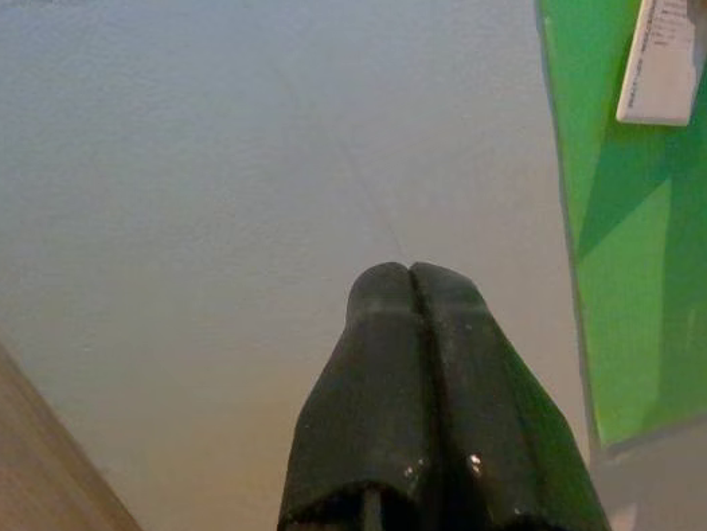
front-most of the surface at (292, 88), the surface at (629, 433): The surface at (292, 88).
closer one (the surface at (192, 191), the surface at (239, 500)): The surface at (192, 191).
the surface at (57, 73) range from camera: 22.6 cm.
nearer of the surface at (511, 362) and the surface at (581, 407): The surface at (511, 362).
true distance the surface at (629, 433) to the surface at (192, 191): 31.3 cm.
